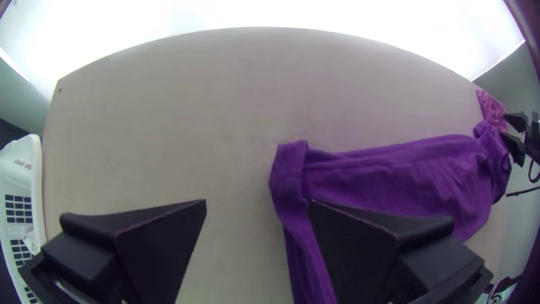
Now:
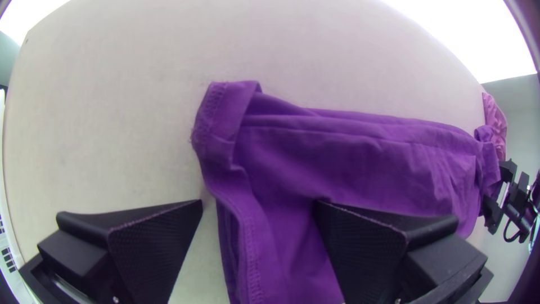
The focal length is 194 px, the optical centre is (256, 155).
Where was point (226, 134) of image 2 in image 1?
[294, 177]
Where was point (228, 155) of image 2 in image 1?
[298, 193]
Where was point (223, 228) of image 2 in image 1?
[295, 246]
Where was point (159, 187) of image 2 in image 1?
[243, 223]
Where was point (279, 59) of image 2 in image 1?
[315, 122]
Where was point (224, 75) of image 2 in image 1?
[281, 138]
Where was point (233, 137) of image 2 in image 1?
[299, 179]
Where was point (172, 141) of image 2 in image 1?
[251, 189]
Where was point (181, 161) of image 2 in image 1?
[260, 202]
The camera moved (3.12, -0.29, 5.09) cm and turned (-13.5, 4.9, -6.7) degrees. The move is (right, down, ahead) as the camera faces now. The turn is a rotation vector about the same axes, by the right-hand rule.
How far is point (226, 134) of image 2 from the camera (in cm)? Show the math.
Match in image 1: (294, 177)
Lens distortion: small
With the camera's turn undone = (294, 177) rotated by (13.5, -4.9, 6.7) degrees = (277, 134)
Disparity in x = 277 - 226 = 51 px
Pixels from centre = 277 - 256 = 21 px
Depth = (focal length * move right - pixels from centre * move ahead) / disparity = (194 * 3.12 - 21 * 5.09) / 51 = (605.28 - 106.89) / 51 = 498.39 / 51 = 9.8 cm
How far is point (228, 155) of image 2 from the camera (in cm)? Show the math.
Match in image 1: (298, 193)
Lens distortion: small
With the camera's turn undone = (298, 193) rotated by (13.5, -4.9, 6.7) degrees = (278, 150)
Disparity in x = 278 - 228 = 50 px
Pixels from centre = 278 - 256 = 22 px
Depth = (focal length * move right - pixels from centre * move ahead) / disparity = (194 * 3.12 - 22 * 5.09) / 50 = (605.28 - 111.98) / 50 = 493.3 / 50 = 9.9 cm
